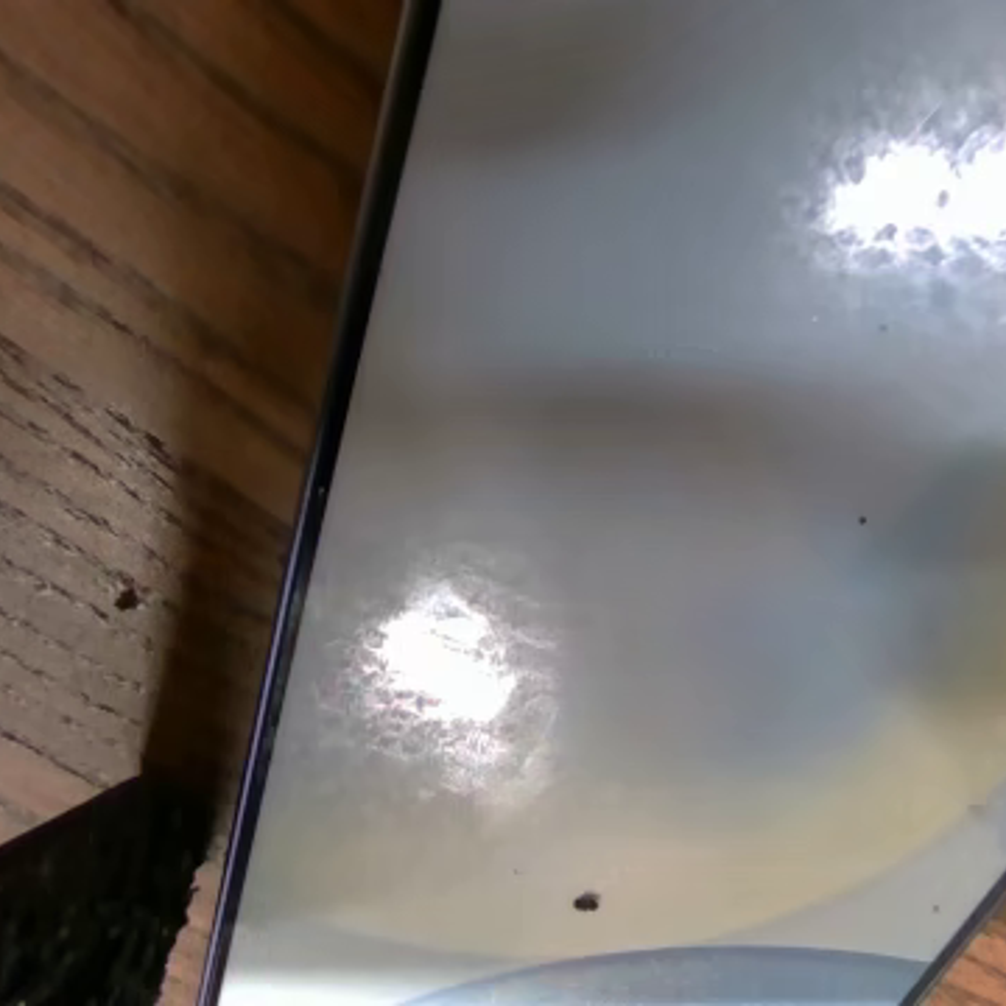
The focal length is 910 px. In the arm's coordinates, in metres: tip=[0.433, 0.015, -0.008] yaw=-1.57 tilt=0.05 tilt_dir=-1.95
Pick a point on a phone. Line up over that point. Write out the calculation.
Phone: at (862, 395)
Going straight down, the gripper lands at: (621, 814)
Error right in the picture ≈ 0.019 m
Error up in the picture ≈ 0.047 m
Picture right, in the arm's axes = (cos(yaw), sin(yaw)) = (cos(-1.57), sin(-1.57)) = (0.001, -1.000)
Picture up, in the arm's axes = (-sin(yaw), cos(yaw)) = (1.000, 0.001)
Move = error right × picture right + error up × picture up = 0.019 × (0.001, -1.000) + 0.047 × (1.000, 0.001) = (0.047, -0.019) m
New position = tip + move = (0.433, 0.015) + (0.047, -0.019) = (0.480, -0.004) m
Distance to move = √(0.047² + (-0.019)²) = 0.051 m
Lined up before moving (within 0.02 m)? 0.051 ≥ 0.02, so no
